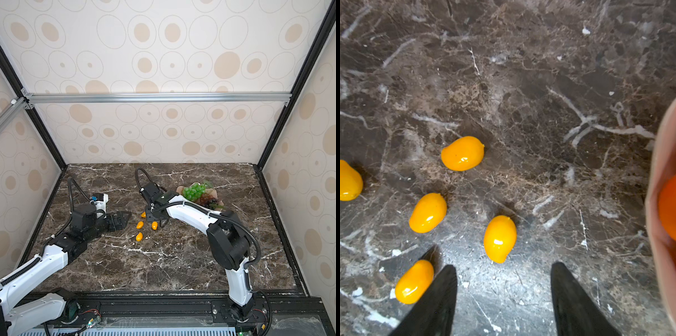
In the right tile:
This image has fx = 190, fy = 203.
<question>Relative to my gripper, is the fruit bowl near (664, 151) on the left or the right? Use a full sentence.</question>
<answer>From the hand's current position, the fruit bowl near (664, 151) is to the right.</answer>
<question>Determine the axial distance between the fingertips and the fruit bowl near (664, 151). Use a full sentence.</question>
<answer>Ignoring sideways offset, the fruit bowl near (664, 151) is ahead of the fingertips along the gripper's pointing direction by 0.038 metres.</answer>
